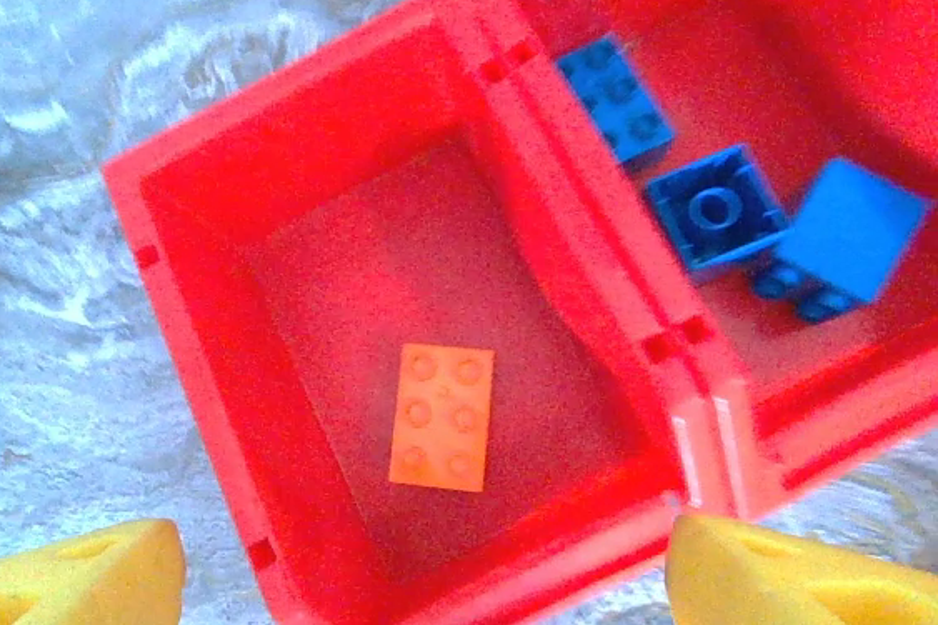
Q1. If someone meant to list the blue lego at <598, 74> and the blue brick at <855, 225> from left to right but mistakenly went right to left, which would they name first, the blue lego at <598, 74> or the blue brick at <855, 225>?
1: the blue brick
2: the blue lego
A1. 1

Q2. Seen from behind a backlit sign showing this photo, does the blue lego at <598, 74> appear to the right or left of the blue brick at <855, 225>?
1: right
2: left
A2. 1

